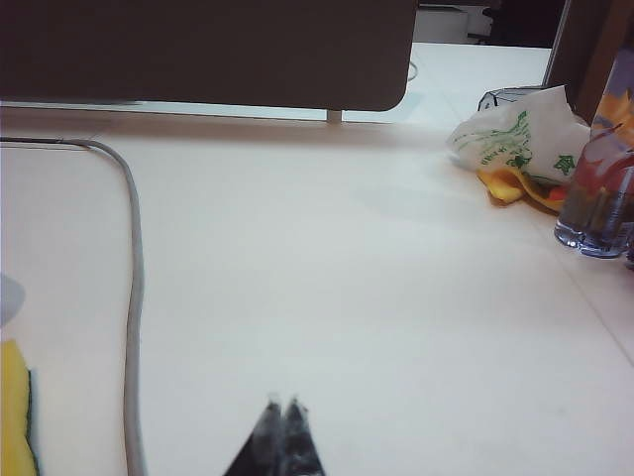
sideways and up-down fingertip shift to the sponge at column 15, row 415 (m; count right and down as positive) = -0.14, +0.10
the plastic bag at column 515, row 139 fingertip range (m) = 0.44
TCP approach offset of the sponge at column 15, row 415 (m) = 0.07
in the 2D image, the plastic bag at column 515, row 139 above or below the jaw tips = above
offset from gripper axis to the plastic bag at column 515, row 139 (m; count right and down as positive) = +0.20, +0.08
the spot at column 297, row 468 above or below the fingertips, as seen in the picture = below
